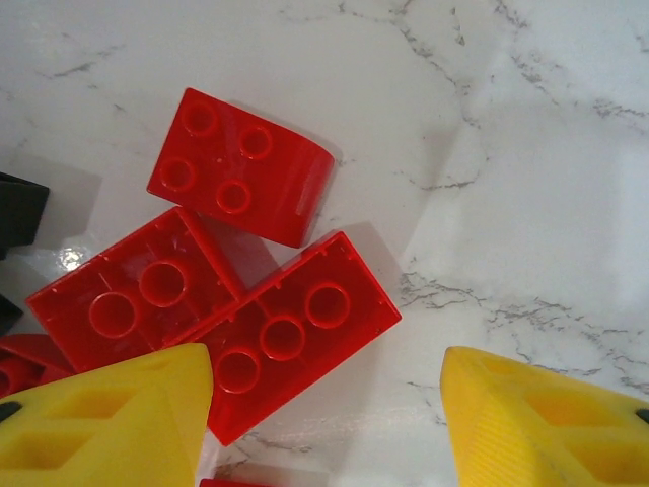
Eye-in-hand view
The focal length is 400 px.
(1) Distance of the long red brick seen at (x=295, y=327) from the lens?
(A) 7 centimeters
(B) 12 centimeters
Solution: (B)
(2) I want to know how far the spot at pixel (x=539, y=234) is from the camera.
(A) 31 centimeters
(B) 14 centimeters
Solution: (B)
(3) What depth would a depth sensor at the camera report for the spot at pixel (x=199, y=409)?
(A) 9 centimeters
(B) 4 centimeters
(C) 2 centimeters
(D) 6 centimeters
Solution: (A)
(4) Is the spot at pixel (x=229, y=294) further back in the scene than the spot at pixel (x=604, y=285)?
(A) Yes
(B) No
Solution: (B)
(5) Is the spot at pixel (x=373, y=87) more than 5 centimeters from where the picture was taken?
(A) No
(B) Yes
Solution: (B)
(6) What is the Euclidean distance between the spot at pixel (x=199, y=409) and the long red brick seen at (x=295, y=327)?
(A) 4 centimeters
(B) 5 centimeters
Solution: (A)
